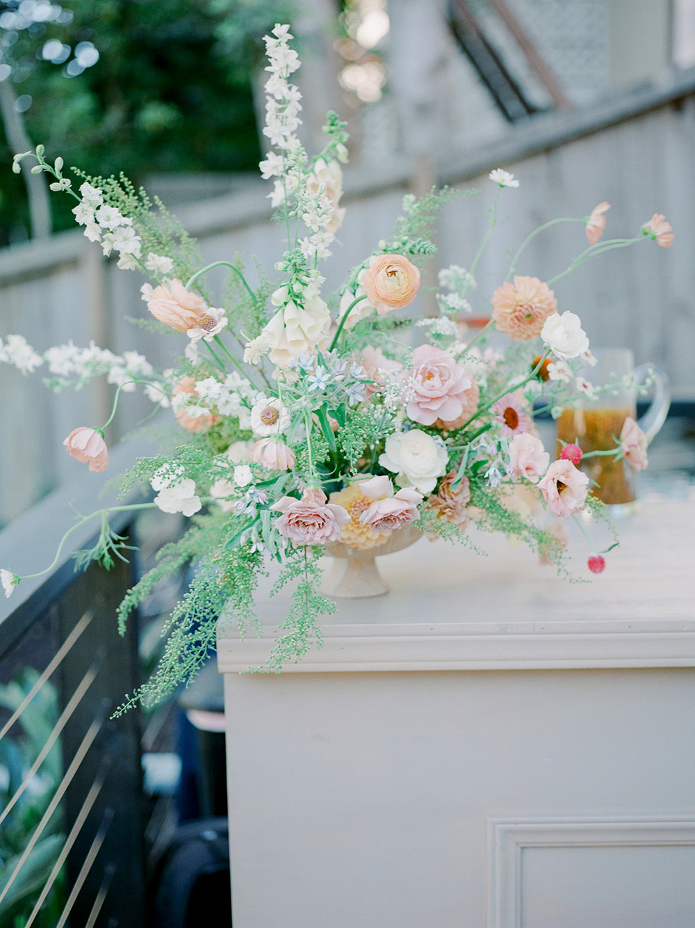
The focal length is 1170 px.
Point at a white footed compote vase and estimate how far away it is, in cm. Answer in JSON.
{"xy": [363, 564], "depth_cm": 127.5}
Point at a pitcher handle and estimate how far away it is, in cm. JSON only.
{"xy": [657, 401], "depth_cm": 158.9}
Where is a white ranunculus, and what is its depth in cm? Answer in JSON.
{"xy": [415, 459], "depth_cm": 115.8}
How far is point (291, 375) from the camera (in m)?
1.151
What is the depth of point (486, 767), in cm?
124.1
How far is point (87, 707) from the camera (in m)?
1.622
